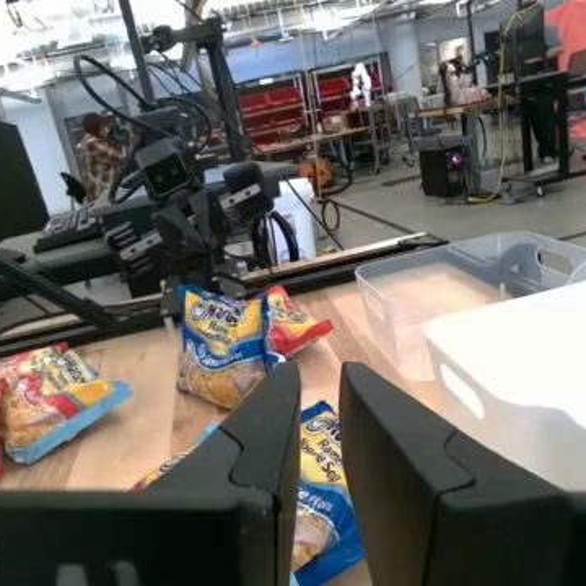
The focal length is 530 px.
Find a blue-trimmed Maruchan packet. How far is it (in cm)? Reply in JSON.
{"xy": [225, 358], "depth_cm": 51.6}
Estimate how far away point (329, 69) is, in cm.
528.8
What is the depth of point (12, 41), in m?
4.807
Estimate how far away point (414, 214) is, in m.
4.233
